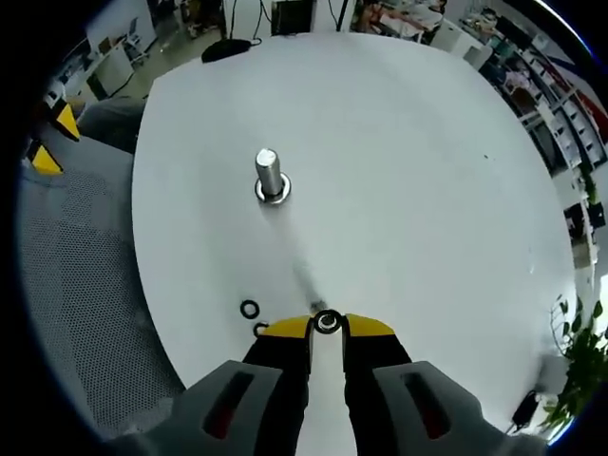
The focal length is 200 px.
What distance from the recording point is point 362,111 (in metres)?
0.258

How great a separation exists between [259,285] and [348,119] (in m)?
0.239

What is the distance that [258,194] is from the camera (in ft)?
0.623

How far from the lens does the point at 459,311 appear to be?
0.196 meters

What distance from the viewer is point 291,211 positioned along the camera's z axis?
205mm

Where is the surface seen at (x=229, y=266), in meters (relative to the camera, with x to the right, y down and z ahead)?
(-0.088, 0.038, 0.183)

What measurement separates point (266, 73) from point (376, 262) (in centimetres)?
34.9

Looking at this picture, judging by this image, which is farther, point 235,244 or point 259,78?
point 259,78

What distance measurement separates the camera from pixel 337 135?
0.239 m

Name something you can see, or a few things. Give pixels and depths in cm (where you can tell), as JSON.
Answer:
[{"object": "white table", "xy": [418, 171], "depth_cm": 24.0}, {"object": "small dark-looking washer", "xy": [327, 322], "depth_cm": 11.9}, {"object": "mesh chair", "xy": [85, 313]}, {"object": "thin threaded stud", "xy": [269, 174], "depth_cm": 15.5}]

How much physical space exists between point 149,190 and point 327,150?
0.240 m

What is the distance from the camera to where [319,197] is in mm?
213

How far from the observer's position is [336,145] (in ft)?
0.768

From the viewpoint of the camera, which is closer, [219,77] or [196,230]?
[196,230]

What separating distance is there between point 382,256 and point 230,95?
31.9cm

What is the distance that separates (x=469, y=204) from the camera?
0.785ft

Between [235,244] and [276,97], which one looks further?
[276,97]

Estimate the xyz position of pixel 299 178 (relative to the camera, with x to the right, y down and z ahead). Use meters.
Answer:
(-0.020, -0.055, 0.216)
